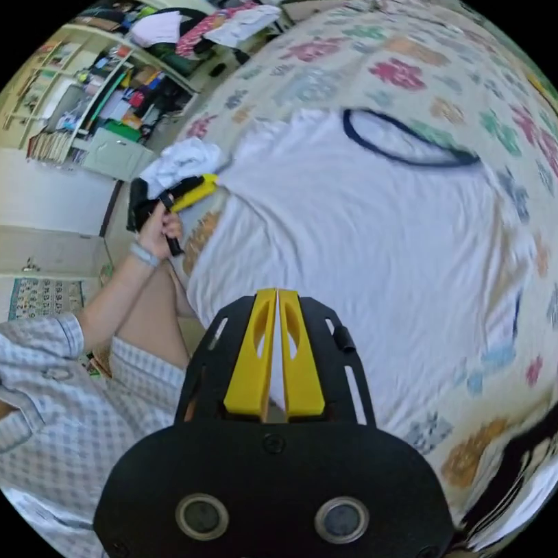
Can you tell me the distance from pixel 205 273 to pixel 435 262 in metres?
0.41

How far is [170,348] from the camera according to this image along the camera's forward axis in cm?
39.9

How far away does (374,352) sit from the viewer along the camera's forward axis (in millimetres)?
247

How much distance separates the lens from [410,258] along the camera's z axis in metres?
0.24

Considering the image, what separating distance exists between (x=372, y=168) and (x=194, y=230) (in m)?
0.39

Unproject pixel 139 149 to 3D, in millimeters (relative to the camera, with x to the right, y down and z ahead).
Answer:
(-1382, -1333, 1402)

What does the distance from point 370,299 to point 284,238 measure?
0.549ft

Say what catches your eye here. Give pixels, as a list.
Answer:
- flowered bedspread [427, 64]

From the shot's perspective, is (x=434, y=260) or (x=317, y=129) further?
(x=317, y=129)

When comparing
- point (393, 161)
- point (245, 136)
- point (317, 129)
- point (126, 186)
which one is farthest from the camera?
point (126, 186)

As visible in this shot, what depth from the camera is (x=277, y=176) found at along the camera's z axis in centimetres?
33.7

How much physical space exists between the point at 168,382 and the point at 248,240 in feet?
1.17

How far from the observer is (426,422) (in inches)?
7.59

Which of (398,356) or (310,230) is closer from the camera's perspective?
(398,356)

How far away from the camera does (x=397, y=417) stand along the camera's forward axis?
0.22 m

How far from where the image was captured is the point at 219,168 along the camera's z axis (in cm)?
40.8

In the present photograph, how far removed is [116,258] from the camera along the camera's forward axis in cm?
175.9

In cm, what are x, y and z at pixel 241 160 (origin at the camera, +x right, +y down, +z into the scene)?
(-8.0, -26.0, 37.9)
